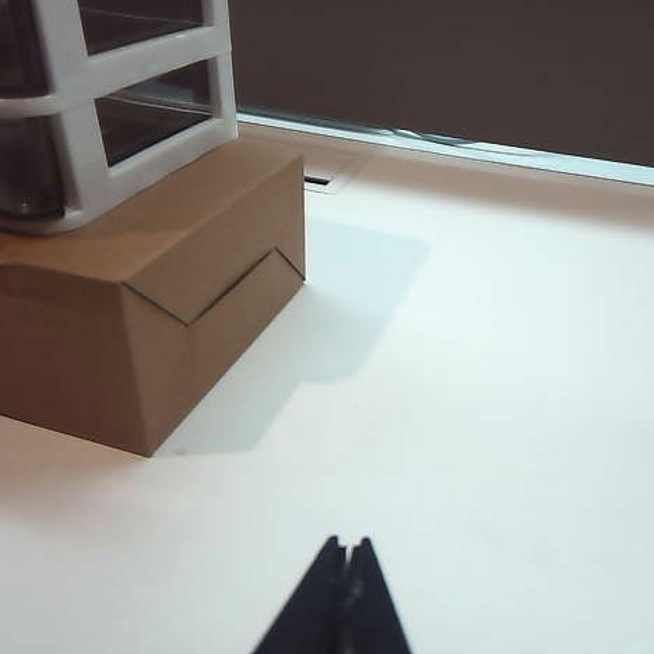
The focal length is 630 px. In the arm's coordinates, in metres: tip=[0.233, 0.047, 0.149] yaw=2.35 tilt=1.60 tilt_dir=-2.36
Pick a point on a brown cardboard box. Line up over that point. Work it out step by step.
Brown cardboard box: at (97, 331)
Where the gripper would land: below the picture
Error right in the picture ≈ -0.110 m
Error up in the picture ≈ 0.146 m
Picture right, in the arm's axes = (cos(yaw), sin(yaw)) = (cos(2.35), sin(2.35)) = (-0.703, 0.711)
Picture up, in the arm's axes = (-sin(yaw), cos(yaw)) = (-0.711, -0.703)
Move = error right * picture right + error up * picture up = -0.110 * (-0.703, 0.711) + 0.146 * (-0.711, -0.703) = (-0.026, -0.181) m
New position = tip + move = (0.233, 0.047) + (-0.026, -0.181) = (0.207, -0.134) m
Distance to move = sqrt((-0.026)^2 + (-0.181)^2) = 0.183 m
Already lined up (within 0.02 m)? 0.183 >= 0.02, so no
